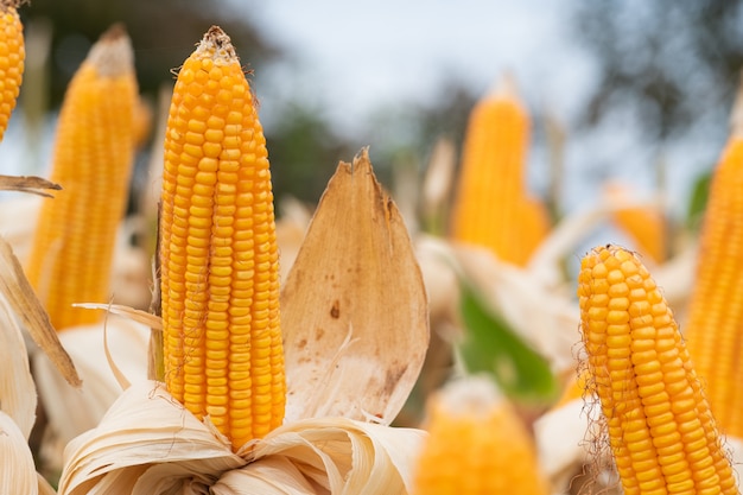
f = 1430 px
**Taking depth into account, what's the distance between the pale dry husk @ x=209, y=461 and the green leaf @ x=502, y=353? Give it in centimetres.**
34 centimetres

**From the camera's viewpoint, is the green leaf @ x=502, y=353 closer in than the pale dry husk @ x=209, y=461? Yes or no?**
no

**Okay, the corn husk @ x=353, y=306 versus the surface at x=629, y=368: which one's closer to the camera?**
the surface at x=629, y=368

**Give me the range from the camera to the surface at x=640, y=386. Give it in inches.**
21 inches

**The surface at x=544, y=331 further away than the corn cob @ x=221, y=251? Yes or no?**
yes

